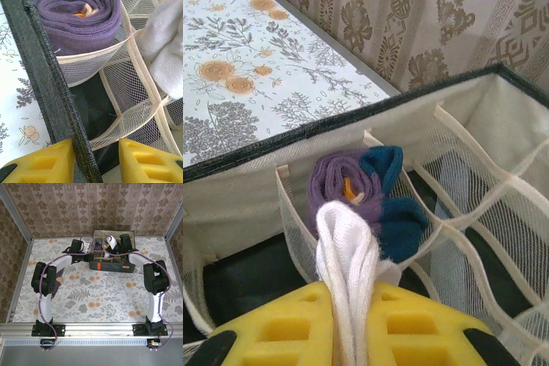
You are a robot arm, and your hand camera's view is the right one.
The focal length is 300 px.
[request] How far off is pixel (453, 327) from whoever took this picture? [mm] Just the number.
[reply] 65
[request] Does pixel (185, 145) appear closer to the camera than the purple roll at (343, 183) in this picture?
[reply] Nope
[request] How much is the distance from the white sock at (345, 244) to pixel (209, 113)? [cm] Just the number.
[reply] 28
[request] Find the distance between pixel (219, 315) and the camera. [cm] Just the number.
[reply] 19
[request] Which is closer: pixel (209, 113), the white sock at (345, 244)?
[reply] white sock at (345, 244)
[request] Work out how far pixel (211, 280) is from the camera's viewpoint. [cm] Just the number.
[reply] 20
